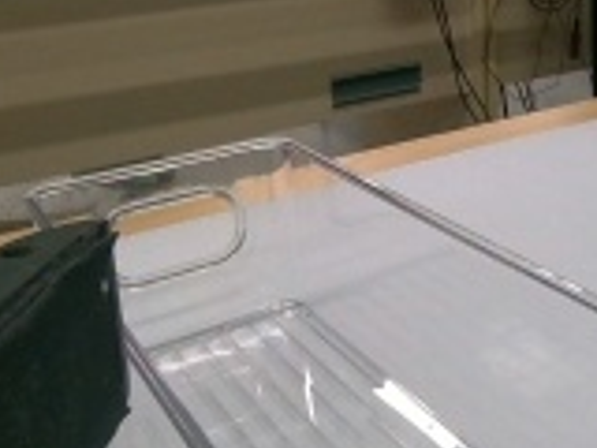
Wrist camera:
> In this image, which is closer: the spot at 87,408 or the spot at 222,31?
The spot at 87,408 is in front.
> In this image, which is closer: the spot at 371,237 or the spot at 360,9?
The spot at 371,237 is in front.
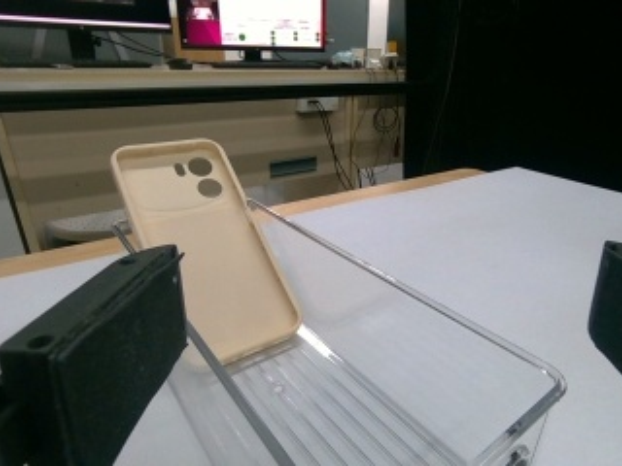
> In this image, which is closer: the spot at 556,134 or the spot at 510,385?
The spot at 510,385 is in front.
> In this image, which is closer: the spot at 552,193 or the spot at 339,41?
The spot at 552,193 is in front.
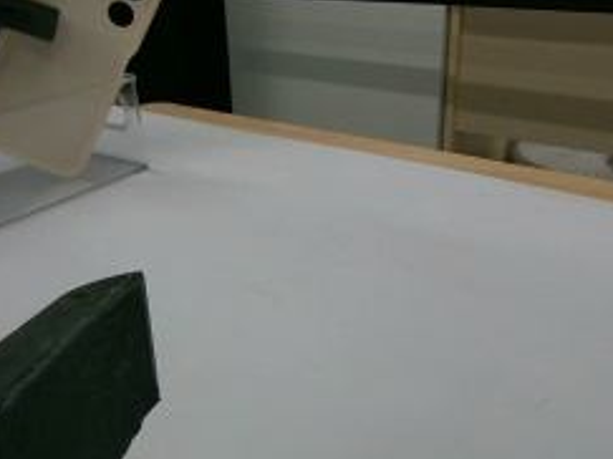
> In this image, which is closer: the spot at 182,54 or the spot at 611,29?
The spot at 611,29 is in front.
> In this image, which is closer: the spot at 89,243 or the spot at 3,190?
The spot at 89,243 is in front.
